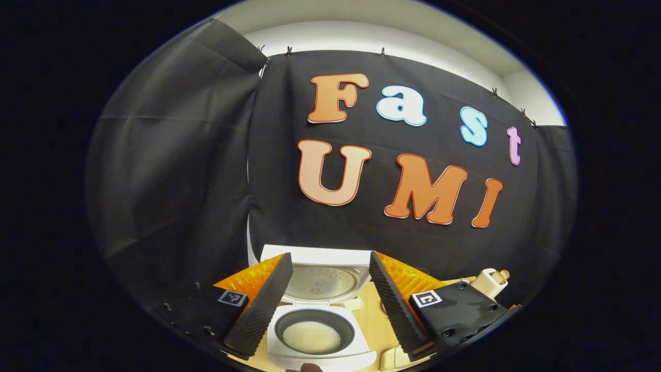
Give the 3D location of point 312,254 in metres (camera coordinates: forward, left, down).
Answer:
(0.258, 0.032, 0.130)

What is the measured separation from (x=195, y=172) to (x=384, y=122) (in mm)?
768

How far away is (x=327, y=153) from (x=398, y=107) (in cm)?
37.8

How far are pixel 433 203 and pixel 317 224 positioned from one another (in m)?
0.514

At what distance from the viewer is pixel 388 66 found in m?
0.539

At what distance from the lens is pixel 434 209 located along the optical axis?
0.595 m

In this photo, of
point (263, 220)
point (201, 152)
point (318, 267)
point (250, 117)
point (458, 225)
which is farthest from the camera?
point (263, 220)

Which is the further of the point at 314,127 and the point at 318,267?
the point at 314,127

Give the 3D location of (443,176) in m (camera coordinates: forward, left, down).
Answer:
(0.565, -0.461, -0.051)

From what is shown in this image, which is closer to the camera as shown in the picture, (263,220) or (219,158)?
(219,158)

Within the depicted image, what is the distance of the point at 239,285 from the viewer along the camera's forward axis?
81mm

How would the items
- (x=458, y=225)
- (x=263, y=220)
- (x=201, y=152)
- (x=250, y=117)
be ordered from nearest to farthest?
(x=201, y=152)
(x=458, y=225)
(x=250, y=117)
(x=263, y=220)

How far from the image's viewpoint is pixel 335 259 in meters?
0.257

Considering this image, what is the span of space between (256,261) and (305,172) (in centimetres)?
76.9

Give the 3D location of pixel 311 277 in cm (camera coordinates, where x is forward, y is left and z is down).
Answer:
(28.4, 4.0, 20.5)

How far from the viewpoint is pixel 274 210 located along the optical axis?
2.663 ft

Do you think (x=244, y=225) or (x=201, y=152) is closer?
(x=201, y=152)

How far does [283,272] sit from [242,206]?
0.782m

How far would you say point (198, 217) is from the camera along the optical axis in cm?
49.9

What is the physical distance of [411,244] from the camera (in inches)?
25.04

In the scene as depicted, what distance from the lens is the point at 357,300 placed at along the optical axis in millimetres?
460

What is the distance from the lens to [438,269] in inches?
24.22

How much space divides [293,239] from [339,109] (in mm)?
729
